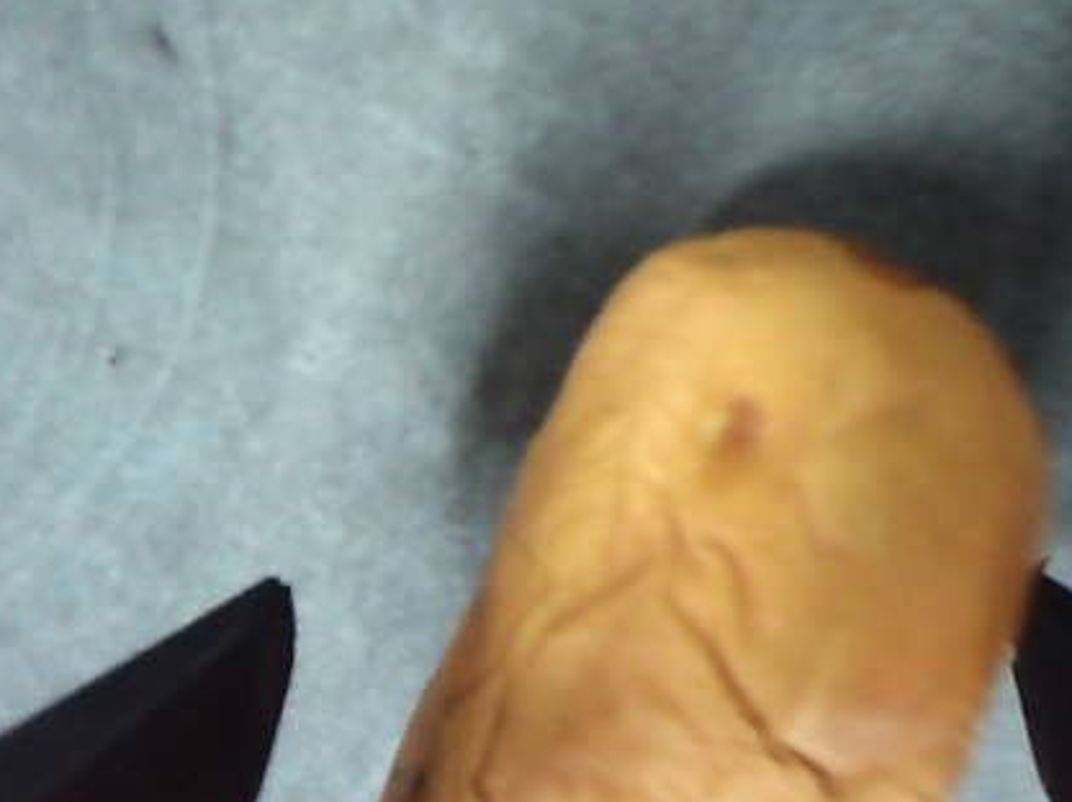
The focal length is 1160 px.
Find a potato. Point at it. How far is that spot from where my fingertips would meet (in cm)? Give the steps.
Where the fingertips would meet: pixel (659, 614), depth ≈ 12.3 cm
Potato: pixel (690, 736), depth ≈ 9.5 cm
Forward = object depth - fingertip depth = 9.5 - 12.3 = -2.8 cm
Right of the fingertips ≈ 0.2 cm
Down from the fingertips ≈ 0.3 cm
Distance = √(forward² + right² + down²) = √((-2.8)² + 0.2² + 0.3²) = 2.8 cm
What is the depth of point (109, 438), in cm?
15.2
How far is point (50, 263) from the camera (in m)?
0.15
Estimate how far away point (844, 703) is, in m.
0.09
